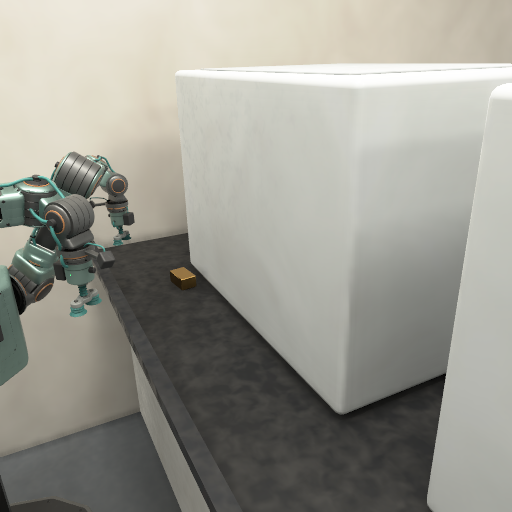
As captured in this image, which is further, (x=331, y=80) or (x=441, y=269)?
(x=441, y=269)

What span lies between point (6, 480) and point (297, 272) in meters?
1.84

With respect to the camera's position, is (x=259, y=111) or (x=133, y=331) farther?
(x=133, y=331)

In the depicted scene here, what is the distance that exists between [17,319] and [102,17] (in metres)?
1.24

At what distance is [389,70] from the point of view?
0.95m

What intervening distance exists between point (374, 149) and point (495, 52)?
2.48m

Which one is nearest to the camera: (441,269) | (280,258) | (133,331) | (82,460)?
(441,269)

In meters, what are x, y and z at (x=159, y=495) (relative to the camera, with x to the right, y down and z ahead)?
(-0.409, 1.016, 2.023)

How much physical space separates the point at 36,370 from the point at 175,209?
3.184 feet

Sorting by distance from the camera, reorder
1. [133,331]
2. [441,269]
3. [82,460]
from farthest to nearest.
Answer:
[82,460] > [133,331] > [441,269]

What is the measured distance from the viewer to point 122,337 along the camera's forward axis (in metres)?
2.32

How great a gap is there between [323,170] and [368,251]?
0.18 m

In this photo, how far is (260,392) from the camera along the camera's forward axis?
3.872 ft

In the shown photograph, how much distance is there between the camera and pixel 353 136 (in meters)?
0.84

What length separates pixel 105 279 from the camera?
171.7 cm

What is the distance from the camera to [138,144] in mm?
2043

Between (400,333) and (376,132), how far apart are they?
0.46 m

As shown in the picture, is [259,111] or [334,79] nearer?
[334,79]

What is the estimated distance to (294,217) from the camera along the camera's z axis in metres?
1.07

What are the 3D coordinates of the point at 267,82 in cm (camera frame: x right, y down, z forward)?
(2.6, -38.6, 106.2)

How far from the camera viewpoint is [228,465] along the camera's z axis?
97.2 cm

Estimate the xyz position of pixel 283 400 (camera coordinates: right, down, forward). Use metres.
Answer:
(0.066, 0.349, 1.151)

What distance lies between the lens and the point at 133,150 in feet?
6.70
